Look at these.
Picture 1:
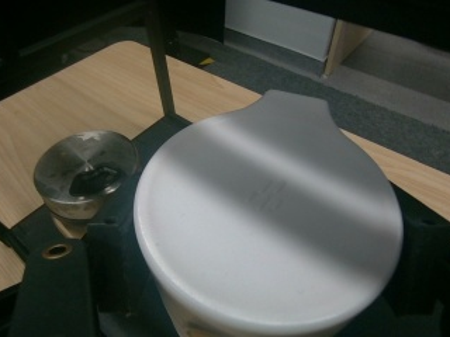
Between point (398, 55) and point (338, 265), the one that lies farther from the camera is point (398, 55).
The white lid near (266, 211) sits 7.3 cm from the camera.
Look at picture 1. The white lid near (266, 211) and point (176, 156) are 2.9 cm apart.
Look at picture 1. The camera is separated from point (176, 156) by 8.4 cm.
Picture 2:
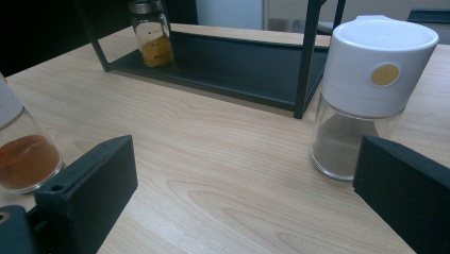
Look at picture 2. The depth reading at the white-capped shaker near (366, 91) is 13.7 cm.
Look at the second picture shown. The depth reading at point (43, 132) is 21.7 cm.
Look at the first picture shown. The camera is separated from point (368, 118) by 134.4 cm.
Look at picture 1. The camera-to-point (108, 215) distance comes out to 7.6 cm.
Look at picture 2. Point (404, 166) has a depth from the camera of 6.8 cm.
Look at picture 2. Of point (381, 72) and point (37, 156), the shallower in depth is point (381, 72).
